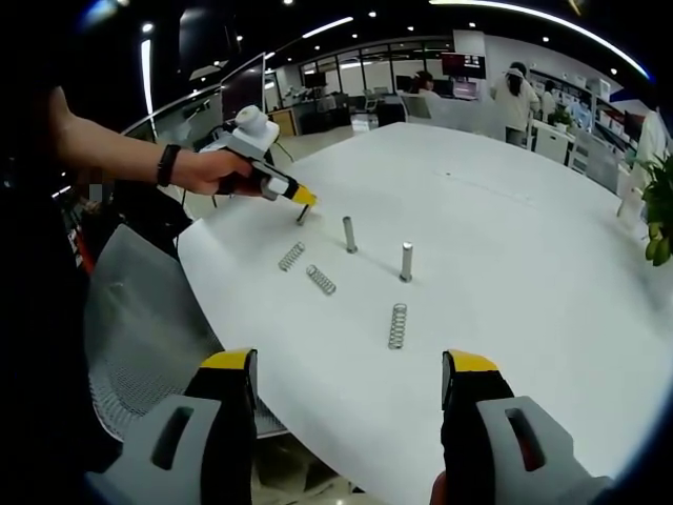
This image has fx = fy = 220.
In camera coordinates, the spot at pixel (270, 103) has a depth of 4479 mm.
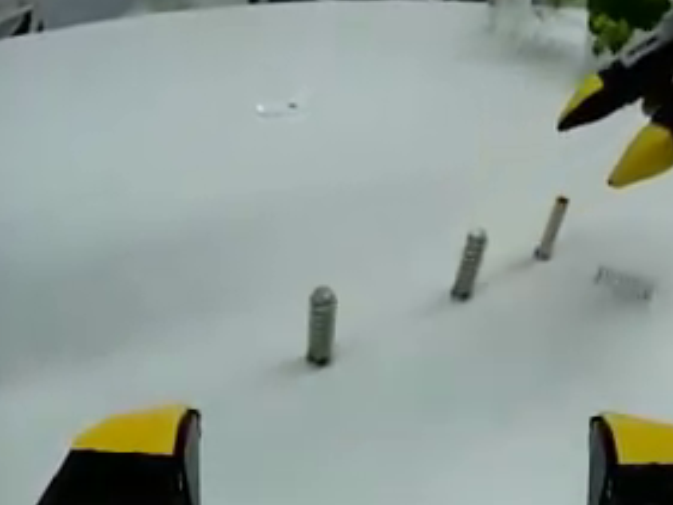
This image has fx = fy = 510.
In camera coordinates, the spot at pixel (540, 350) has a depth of 326 mm.
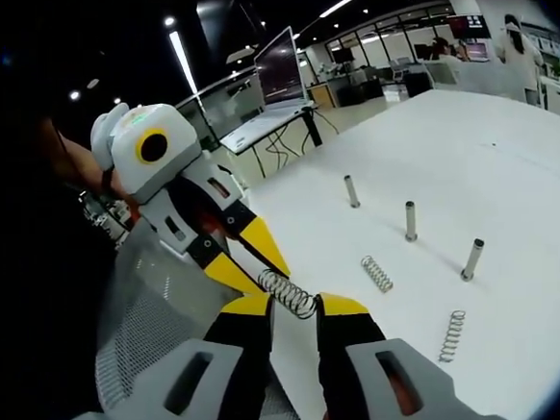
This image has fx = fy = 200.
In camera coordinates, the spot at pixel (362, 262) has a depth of 236 mm.
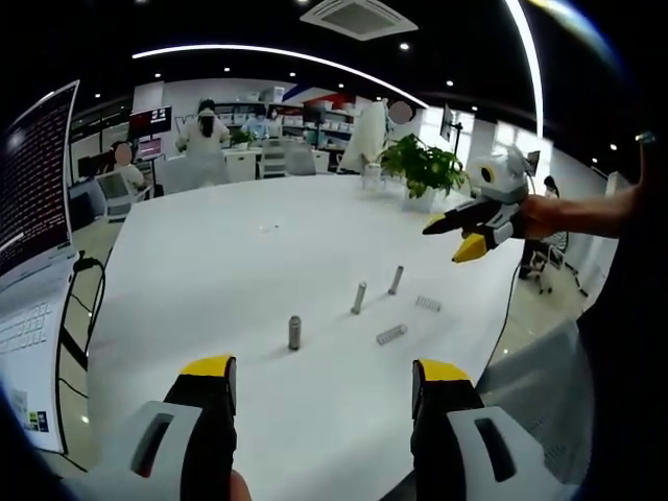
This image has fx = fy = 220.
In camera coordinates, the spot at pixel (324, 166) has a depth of 3281 mm.
